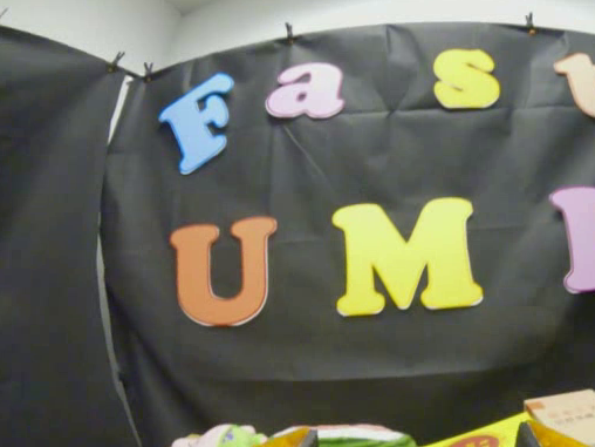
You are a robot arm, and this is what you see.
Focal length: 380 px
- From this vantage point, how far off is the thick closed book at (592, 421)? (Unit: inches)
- Roughly 16.8 inches.
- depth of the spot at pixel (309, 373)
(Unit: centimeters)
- The spot at pixel (309, 373) sits about 89.7 centimeters away.
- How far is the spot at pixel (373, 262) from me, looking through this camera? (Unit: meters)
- About 0.940 meters.
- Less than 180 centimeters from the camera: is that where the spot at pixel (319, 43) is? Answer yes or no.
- Yes
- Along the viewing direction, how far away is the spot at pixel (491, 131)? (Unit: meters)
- Roughly 0.953 meters.
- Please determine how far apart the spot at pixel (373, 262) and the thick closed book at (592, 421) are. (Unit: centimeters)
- They're about 65.4 centimeters apart.
